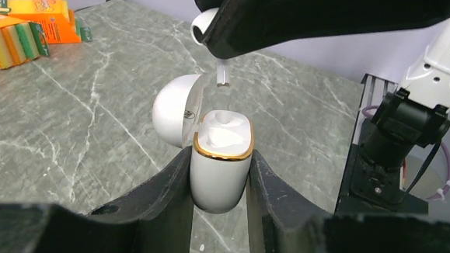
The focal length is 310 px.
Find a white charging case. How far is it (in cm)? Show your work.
Pixel: (221, 136)
Edges: (177, 78), (240, 197)
Size in pixels = sqrt((240 - 177)^2 + (197 - 78)^2) = 135 px
Physical size ≈ 5.1 cm
Distance = focal length * physical size / size in pixels = 310 * 5.1 / 135 = 11.7 cm
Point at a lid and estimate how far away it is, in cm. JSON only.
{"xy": [176, 109], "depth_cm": 10.5}
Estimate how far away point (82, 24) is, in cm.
71.3
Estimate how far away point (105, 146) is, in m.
0.444
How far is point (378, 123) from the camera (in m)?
0.425
